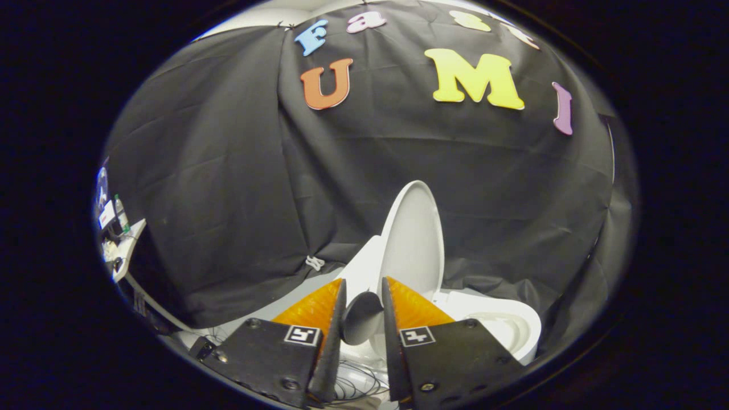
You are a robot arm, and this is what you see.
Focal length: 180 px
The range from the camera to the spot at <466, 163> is 71 centimeters.
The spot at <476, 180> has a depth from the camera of 73 centimeters.
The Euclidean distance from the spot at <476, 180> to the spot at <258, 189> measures 113 centimeters.
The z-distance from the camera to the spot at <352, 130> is 86 centimeters.
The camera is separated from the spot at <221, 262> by 78 centimeters.
